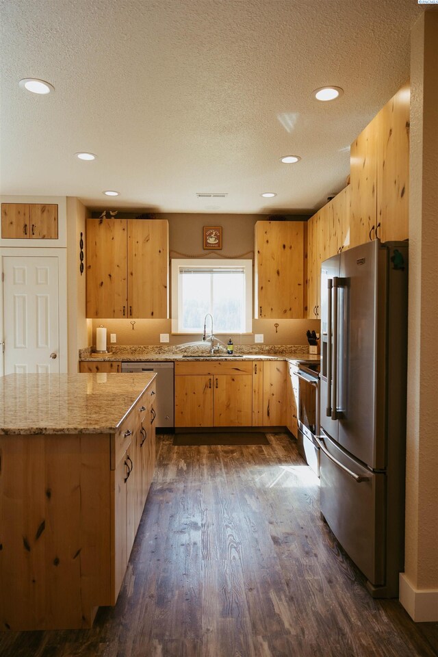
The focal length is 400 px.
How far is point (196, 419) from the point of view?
459 centimetres

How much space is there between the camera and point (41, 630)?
168cm

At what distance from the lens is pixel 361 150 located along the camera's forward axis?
2.50 meters

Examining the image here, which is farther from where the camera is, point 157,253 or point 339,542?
point 157,253

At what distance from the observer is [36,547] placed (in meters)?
1.64

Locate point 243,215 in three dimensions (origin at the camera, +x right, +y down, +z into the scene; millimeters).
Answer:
(314, -1456, 5180)

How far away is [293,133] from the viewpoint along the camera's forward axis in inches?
112

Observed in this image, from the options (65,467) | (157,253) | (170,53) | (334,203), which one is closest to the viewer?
(65,467)

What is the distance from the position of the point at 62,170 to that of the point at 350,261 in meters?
2.80

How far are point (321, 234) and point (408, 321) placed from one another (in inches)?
102

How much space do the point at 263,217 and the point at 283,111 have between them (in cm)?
265

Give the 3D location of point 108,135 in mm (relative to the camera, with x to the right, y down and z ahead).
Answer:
(-796, -1392, 2883)

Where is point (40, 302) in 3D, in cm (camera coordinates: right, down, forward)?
(-199, -29, 447)

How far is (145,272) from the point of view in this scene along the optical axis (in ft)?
15.8

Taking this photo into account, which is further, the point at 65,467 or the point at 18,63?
the point at 18,63

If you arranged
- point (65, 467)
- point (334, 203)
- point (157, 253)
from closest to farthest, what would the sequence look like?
point (65, 467), point (334, 203), point (157, 253)

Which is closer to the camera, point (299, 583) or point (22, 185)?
point (299, 583)

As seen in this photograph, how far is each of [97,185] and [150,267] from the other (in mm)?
1121

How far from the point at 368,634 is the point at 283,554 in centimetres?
65

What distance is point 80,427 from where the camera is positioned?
160 centimetres

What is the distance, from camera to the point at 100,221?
479cm

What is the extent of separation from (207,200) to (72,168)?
1.53m

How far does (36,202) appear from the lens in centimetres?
443
